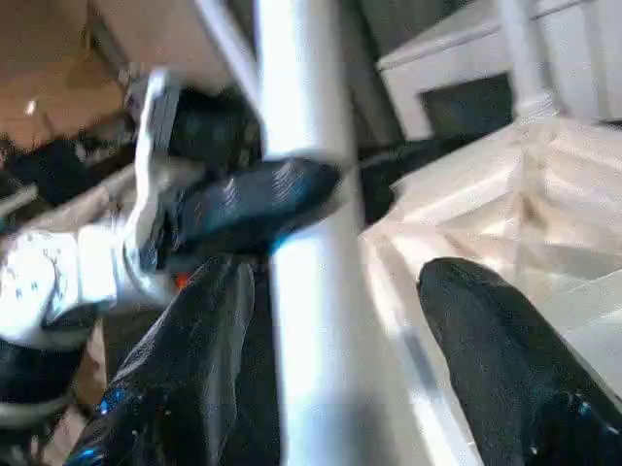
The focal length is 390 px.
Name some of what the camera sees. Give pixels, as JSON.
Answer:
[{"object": "leg", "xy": [311, 291]}]

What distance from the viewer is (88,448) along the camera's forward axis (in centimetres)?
5.4

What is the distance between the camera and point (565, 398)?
0.06 meters

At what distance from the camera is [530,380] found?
6.7cm
